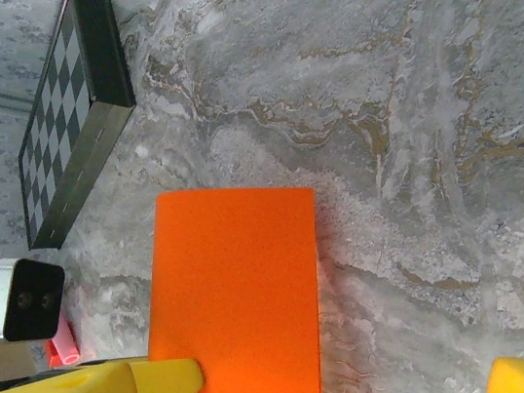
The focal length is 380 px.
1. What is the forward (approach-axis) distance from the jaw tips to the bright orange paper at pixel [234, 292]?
9 cm.
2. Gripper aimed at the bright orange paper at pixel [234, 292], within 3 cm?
Nope.
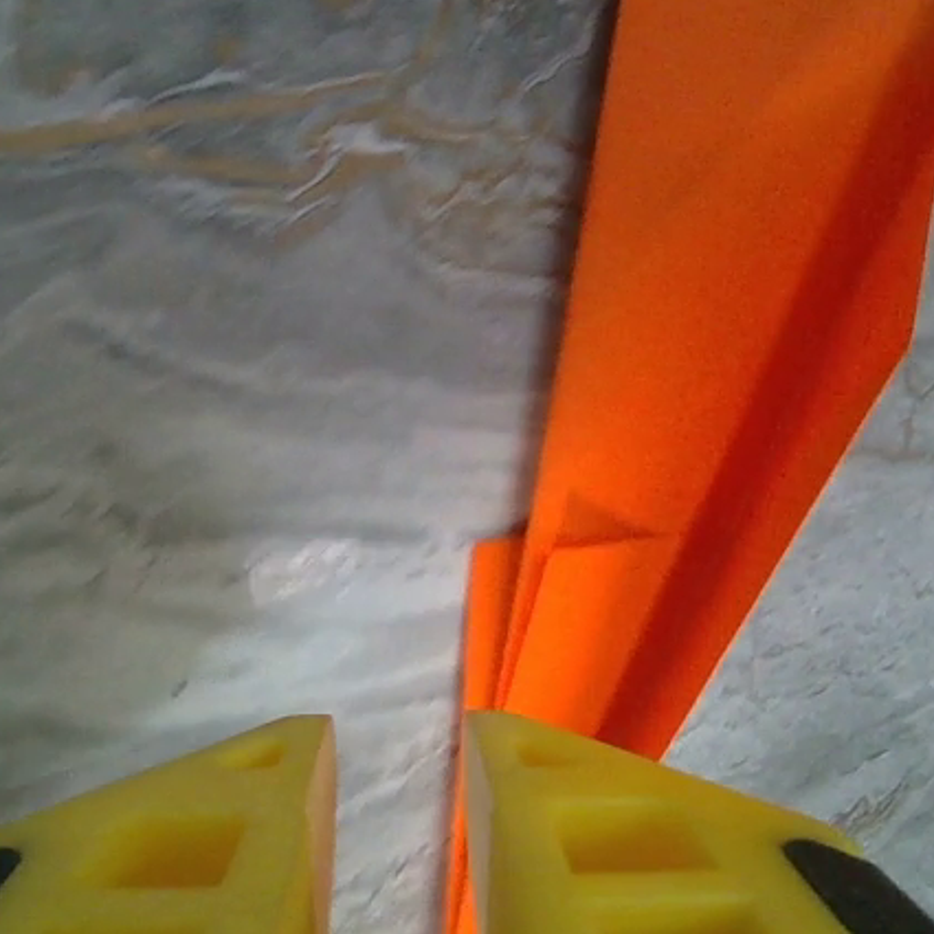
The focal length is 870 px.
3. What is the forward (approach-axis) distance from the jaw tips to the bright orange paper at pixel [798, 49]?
9 cm.
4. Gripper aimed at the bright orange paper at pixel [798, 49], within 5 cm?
Nope.
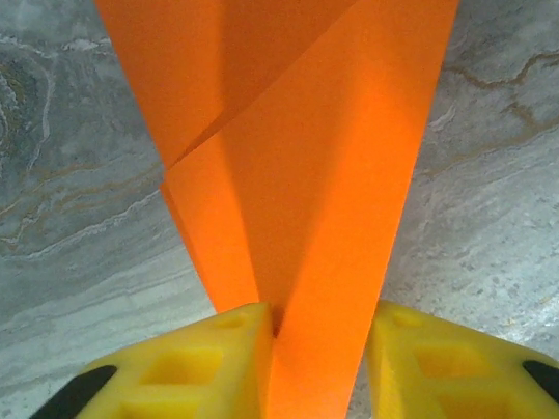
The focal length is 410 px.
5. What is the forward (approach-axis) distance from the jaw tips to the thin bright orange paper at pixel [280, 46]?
4 cm.
